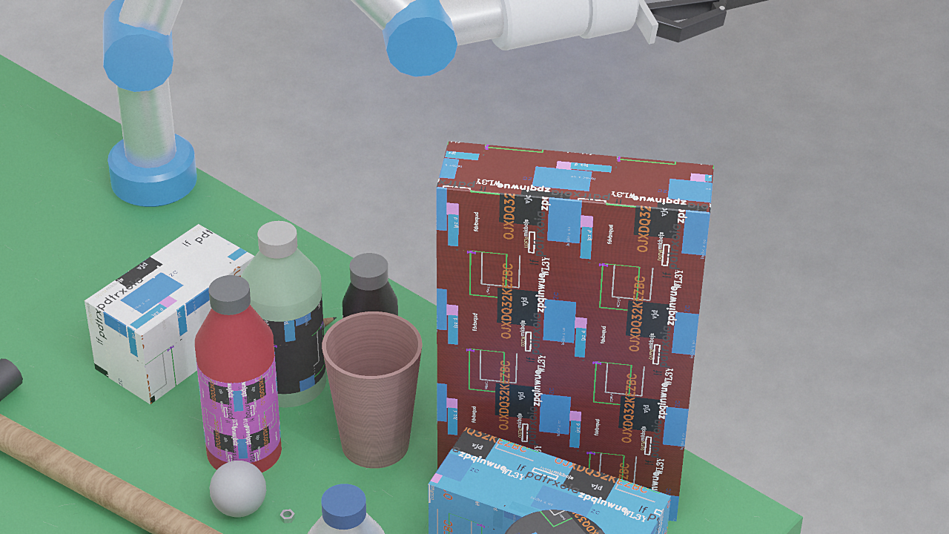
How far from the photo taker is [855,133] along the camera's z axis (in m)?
3.10

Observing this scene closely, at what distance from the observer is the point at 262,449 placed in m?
1.53

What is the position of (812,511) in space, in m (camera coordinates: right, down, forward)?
(0.425, 0.307, 2.490)

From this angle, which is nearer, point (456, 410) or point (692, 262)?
point (692, 262)

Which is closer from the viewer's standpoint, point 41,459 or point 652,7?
point 41,459

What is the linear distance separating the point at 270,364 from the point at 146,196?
14.00 inches

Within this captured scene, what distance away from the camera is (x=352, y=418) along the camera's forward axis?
1.51m

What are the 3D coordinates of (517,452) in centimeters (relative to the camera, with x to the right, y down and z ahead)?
(3.1, 13.4, 143.1)

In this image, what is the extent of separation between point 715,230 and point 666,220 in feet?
5.29

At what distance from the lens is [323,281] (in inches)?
67.71

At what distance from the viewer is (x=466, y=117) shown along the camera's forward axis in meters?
3.13

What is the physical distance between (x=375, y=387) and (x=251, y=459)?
4.93 inches

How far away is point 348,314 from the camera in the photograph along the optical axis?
1.55 m

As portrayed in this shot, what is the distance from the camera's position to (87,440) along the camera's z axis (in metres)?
1.57

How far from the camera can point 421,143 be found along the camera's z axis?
307.6cm

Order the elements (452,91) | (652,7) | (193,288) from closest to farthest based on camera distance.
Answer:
1. (193,288)
2. (652,7)
3. (452,91)

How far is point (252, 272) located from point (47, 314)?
24.4cm

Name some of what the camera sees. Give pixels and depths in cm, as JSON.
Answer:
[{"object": "cup", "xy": [373, 400], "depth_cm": 148.9}, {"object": "box", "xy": [159, 312], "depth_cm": 157.2}]
